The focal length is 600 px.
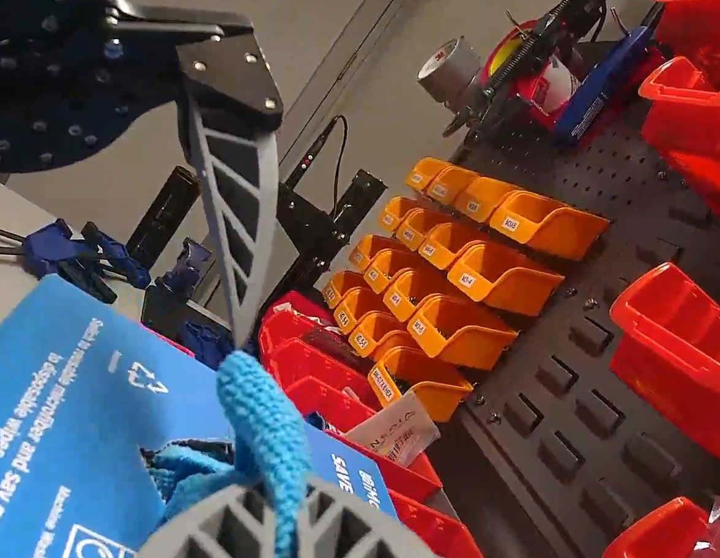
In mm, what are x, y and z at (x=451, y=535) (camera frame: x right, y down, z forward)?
(84, 225, 517)

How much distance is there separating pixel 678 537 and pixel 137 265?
871 millimetres

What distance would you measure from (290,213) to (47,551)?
0.791 m

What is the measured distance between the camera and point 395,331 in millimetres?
732

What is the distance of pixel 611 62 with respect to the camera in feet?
1.978

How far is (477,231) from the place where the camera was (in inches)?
30.00

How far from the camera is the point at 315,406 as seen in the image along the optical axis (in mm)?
622

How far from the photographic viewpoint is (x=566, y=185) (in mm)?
755

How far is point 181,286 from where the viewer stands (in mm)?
1003

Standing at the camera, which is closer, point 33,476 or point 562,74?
point 33,476

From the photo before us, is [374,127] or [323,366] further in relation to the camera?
[374,127]

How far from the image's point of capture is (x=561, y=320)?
0.628m

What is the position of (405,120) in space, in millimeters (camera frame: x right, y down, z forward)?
(162, -545, 2067)

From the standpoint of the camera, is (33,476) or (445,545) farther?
(445,545)

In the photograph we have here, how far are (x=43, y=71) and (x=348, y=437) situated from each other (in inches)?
17.59

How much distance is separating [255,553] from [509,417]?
55.7cm

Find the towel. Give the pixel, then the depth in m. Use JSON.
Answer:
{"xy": [266, 422], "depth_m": 0.118}

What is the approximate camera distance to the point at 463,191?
78.9 cm
